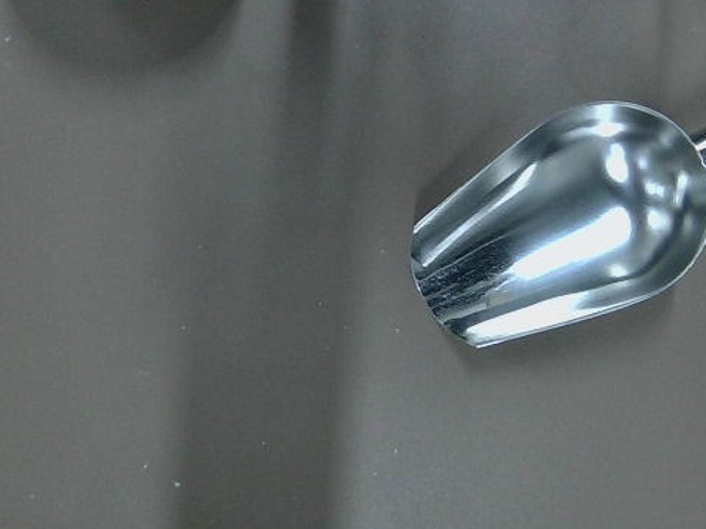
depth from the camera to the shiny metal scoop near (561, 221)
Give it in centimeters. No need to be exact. About 34 cm
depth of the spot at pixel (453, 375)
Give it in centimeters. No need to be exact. About 36 cm
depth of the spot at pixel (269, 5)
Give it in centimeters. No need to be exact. About 37 cm
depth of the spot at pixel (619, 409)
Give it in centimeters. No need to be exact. About 35 cm
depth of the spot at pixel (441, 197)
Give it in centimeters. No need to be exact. About 36 cm
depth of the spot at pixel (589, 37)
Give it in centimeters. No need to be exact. About 36 cm
